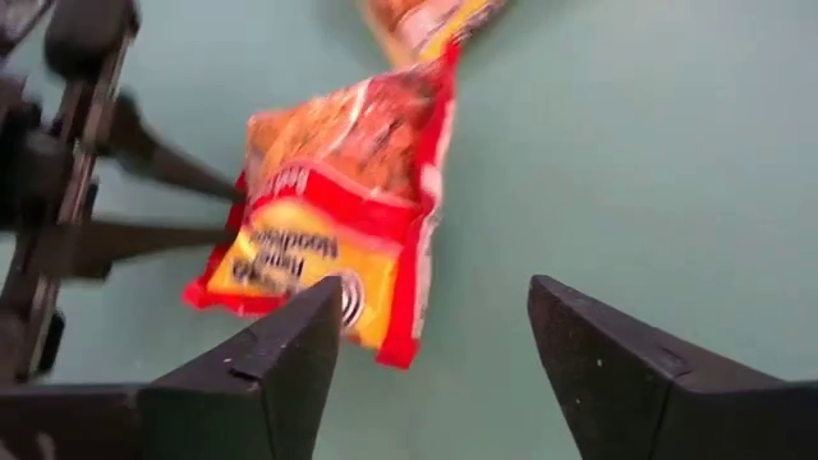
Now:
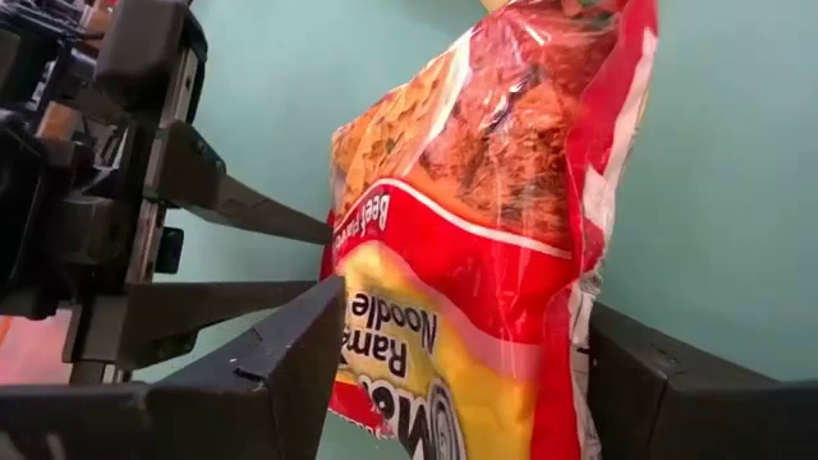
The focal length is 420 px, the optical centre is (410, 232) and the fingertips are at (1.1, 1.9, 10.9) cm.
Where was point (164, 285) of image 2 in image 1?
[101, 223]
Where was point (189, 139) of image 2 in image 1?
[131, 107]
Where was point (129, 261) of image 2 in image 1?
[63, 200]
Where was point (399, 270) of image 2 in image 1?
[312, 215]
